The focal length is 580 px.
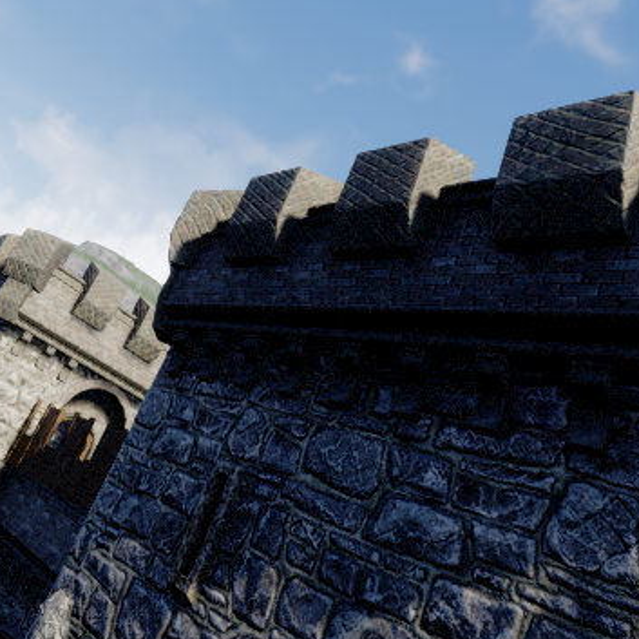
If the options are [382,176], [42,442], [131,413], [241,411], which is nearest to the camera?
[382,176]

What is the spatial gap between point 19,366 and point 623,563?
1829 centimetres

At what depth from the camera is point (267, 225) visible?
10.0 meters

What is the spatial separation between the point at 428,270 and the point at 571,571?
365 centimetres

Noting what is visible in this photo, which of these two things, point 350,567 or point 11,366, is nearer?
point 350,567

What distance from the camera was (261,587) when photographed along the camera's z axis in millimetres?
7663

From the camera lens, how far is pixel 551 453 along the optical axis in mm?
6604

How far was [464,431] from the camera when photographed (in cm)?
723

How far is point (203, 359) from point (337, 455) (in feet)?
12.3

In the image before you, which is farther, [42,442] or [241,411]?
[42,442]

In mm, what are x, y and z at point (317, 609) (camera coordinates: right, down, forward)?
(-97, 3268, 7130)

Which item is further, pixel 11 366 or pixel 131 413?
pixel 131 413

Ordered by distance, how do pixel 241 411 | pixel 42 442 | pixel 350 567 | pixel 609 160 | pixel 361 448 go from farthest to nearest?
pixel 42 442, pixel 241 411, pixel 361 448, pixel 350 567, pixel 609 160

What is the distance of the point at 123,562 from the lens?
9236 millimetres

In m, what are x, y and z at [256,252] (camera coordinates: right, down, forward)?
(-1.15, -1.19, 10.08)

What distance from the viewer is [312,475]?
8087 millimetres

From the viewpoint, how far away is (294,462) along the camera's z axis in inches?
329

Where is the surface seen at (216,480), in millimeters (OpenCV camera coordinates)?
(-1603, 2388, 8867)

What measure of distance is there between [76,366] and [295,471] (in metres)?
14.9

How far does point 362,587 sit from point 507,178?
198 inches

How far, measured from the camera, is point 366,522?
733cm

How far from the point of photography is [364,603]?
6.87 meters

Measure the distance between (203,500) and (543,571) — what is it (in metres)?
4.63
